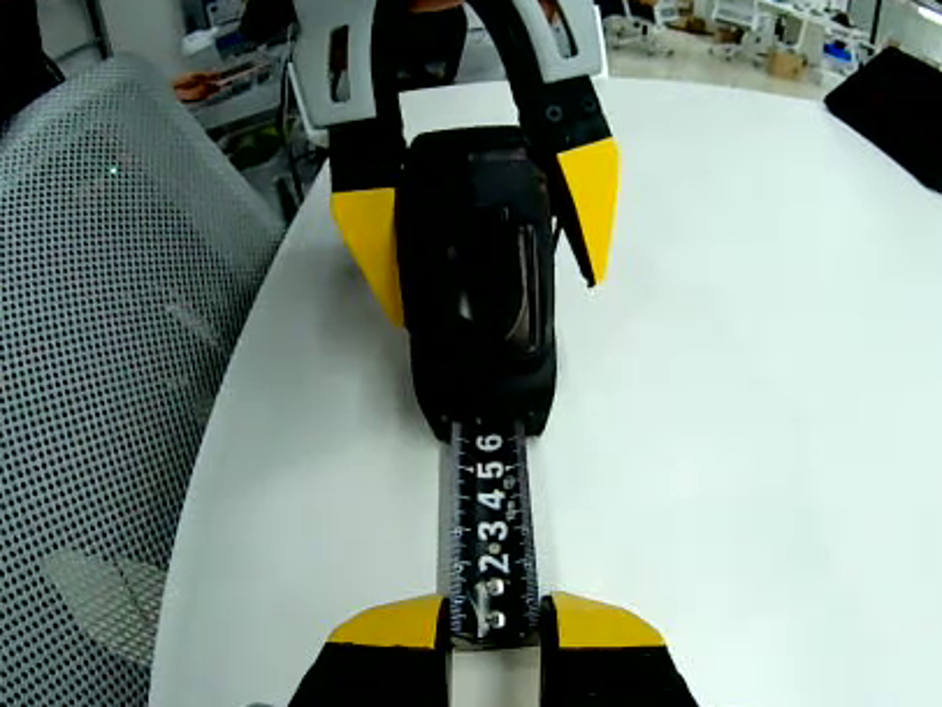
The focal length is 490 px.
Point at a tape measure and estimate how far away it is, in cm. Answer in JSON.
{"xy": [495, 566], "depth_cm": 11.9}
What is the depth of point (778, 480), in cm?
13.8
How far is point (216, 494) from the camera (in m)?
0.15
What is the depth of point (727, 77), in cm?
281.9
